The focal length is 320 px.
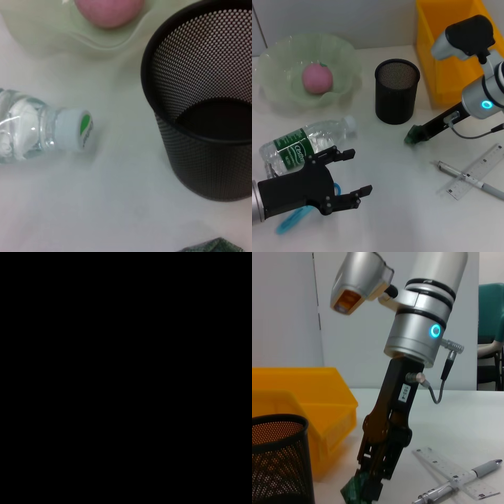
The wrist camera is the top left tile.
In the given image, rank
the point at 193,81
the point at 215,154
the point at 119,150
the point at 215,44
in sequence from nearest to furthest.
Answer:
the point at 215,154
the point at 215,44
the point at 193,81
the point at 119,150

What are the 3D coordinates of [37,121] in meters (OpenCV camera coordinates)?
(-0.065, -0.003, 0.237)

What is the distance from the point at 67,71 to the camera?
0.31m

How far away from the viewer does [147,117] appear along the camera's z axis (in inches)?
10.49

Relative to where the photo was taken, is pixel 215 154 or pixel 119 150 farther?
pixel 119 150

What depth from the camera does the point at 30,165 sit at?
27.2 centimetres

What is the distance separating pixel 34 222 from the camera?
0.25 m

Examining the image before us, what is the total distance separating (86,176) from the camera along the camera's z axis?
25.5 cm

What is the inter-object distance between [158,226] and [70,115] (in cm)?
10.1

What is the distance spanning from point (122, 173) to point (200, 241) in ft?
0.25

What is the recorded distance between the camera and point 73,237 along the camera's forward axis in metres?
0.23

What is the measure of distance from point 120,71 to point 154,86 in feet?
0.39

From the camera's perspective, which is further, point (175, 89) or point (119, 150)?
point (119, 150)

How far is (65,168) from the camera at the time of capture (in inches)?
10.34

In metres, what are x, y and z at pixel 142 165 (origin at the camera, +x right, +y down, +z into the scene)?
(0.013, 0.031, 0.247)

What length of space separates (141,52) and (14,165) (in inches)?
6.01

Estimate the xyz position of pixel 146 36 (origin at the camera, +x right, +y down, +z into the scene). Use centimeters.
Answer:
(2.0, -8.5, 30.5)

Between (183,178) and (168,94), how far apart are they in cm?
6.0

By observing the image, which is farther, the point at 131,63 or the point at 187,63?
the point at 131,63

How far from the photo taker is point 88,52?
0.31 metres

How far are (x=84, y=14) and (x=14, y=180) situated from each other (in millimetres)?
154

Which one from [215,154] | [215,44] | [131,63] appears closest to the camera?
[215,154]

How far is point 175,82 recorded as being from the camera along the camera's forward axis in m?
0.21
